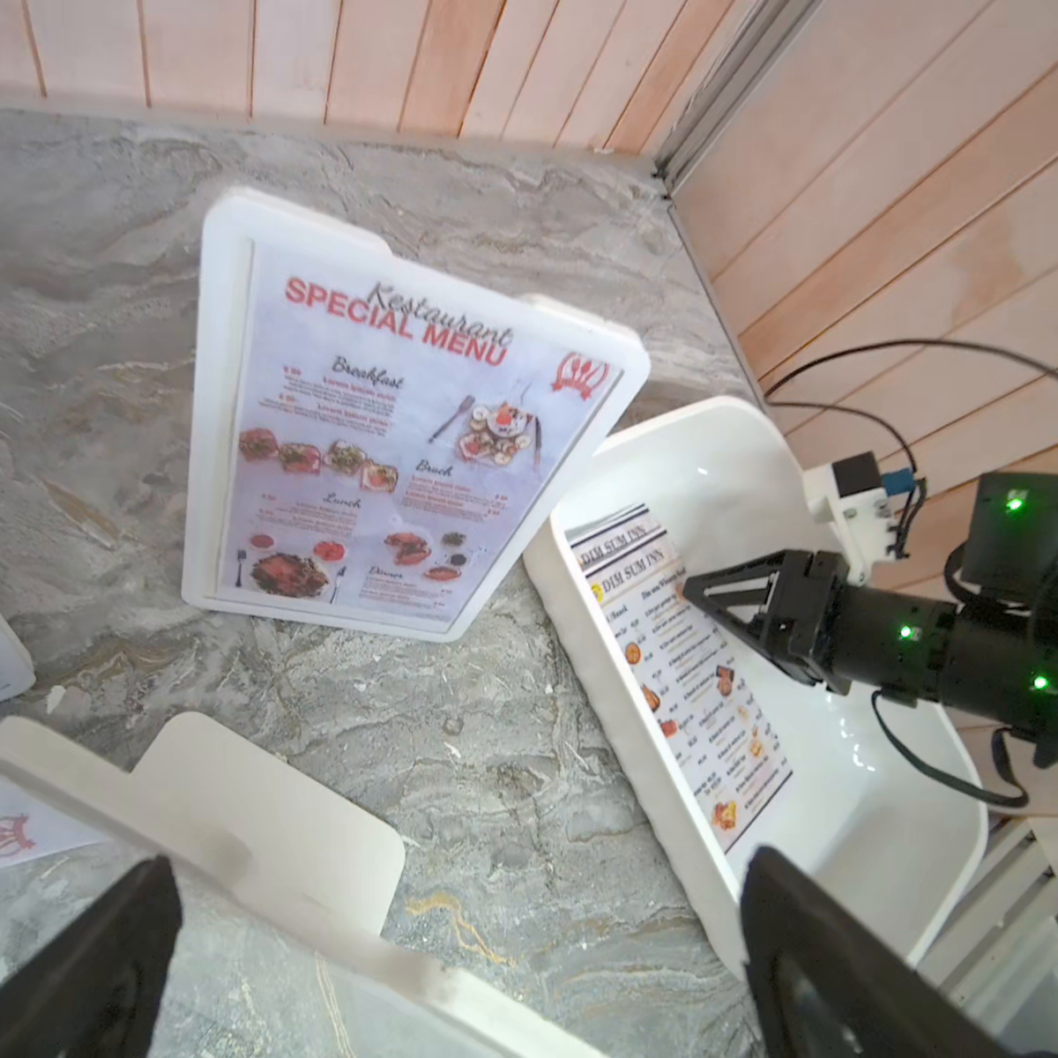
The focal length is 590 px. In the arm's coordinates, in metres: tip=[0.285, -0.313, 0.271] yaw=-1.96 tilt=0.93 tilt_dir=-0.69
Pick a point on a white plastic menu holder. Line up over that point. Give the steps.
White plastic menu holder: pixel (410, 402)
Where the gripper would land: (281, 831)
Error right in the image ≈ 0.016 m
Error up in the image ≈ 0.149 m
Image right, in the arm's axes = (cos(yaw), sin(yaw)) = (cos(-1.96), sin(-1.96)) = (-0.379, -0.925)
Image up, in the arm's axes = (-sin(yaw), cos(yaw)) = (0.925, -0.379)
Move = error right × image right + error up × image up = 0.016 × (-0.379, -0.925) + 0.149 × (0.925, -0.379) = (0.132, -0.071) m
New position = tip + move = (0.285, -0.313) + (0.132, -0.071) = (0.417, -0.384) m
Length of the move = √(0.132² + (-0.071)²) = 0.150 m
Lined up before moving (within 0.02 m)? 0.150 ≥ 0.02, so no
